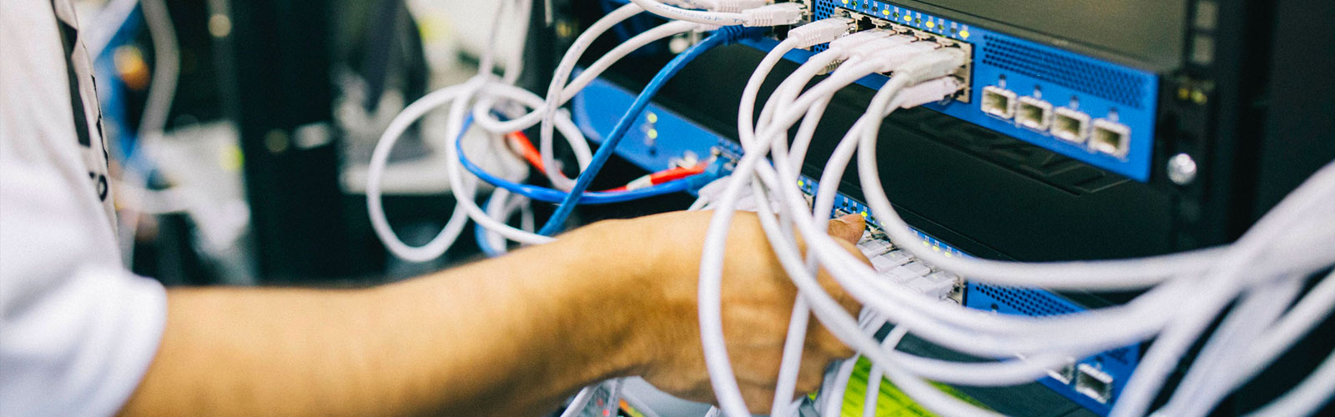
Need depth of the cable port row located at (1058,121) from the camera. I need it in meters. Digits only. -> 0.536
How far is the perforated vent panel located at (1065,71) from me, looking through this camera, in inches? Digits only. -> 20.8
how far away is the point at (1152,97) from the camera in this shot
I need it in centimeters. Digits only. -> 49.7
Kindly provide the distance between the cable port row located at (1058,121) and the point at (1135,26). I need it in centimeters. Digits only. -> 4.9
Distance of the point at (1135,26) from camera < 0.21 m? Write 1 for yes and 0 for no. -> 0
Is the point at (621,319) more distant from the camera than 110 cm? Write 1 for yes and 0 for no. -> 0
